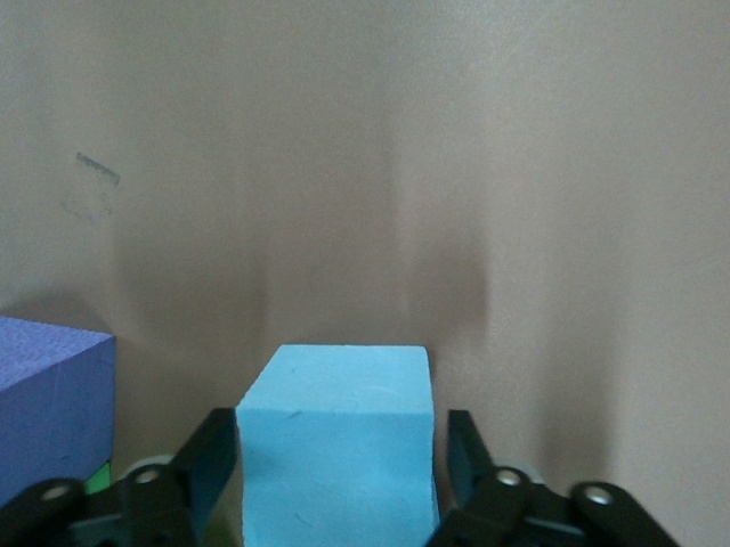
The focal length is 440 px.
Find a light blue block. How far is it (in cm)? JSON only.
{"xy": [335, 418], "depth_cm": 12.8}
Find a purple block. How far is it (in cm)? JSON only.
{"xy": [57, 369], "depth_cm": 16.1}
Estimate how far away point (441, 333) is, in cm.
18.3
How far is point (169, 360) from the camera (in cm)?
19.3
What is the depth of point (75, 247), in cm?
18.6
